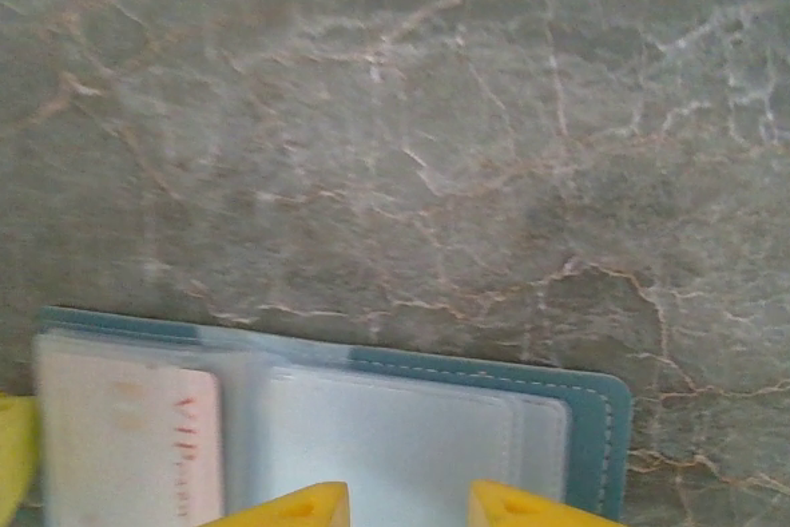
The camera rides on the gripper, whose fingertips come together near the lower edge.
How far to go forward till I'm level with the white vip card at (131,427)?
Around 0.034 m
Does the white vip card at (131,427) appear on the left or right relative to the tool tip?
Left
